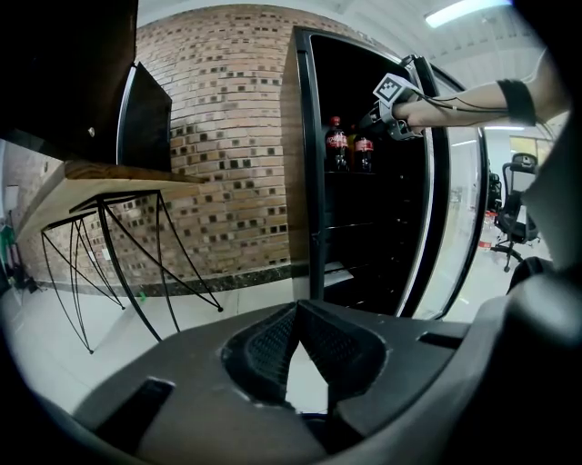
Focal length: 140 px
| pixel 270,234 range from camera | 87.5 cm |
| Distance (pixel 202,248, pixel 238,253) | 24.0 cm |
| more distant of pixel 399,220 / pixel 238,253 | Pixel 238,253 |
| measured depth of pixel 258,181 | 76.7 cm |
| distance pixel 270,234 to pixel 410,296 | 78.8 cm |
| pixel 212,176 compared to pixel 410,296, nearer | Pixel 410,296 |
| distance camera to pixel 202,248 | 78.3 cm |
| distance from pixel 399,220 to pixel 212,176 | 91.6 cm |
